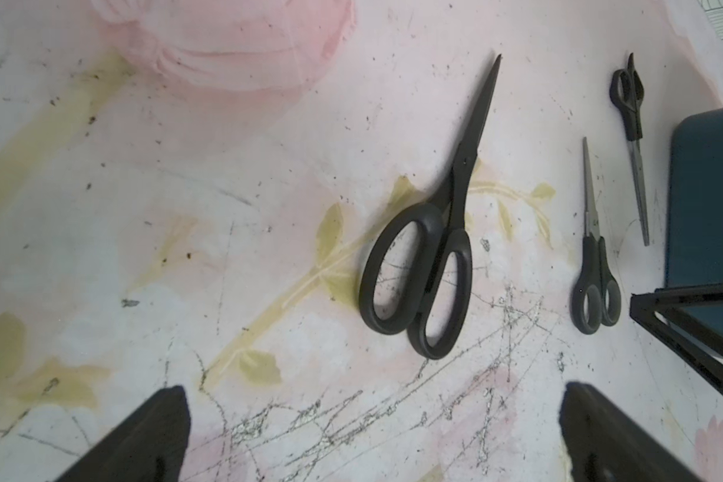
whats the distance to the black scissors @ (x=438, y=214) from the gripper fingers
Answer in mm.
approx. 123 mm
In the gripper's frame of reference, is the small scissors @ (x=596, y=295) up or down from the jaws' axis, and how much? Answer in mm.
120 mm down
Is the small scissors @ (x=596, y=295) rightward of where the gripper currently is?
yes
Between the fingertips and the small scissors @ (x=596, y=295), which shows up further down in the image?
the fingertips
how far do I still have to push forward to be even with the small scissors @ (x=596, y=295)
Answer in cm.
approx. 17.2 cm
